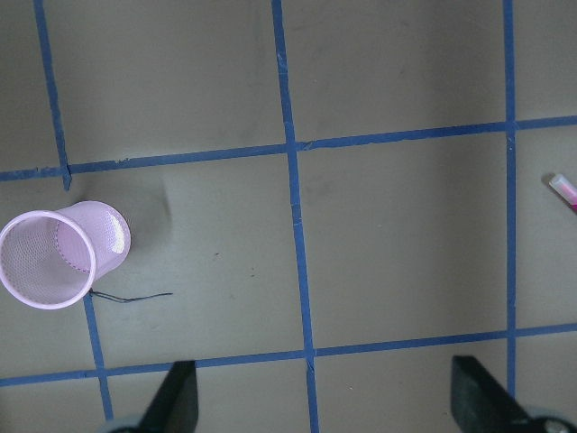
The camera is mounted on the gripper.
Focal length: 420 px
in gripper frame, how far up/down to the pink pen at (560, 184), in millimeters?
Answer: 59 millimeters up
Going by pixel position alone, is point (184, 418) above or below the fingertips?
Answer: Below
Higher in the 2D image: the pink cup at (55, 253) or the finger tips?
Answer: The pink cup at (55, 253)
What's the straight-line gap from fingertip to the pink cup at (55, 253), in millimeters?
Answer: 386 millimeters
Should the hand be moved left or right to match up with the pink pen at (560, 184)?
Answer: Right
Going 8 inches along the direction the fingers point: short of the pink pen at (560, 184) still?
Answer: Yes
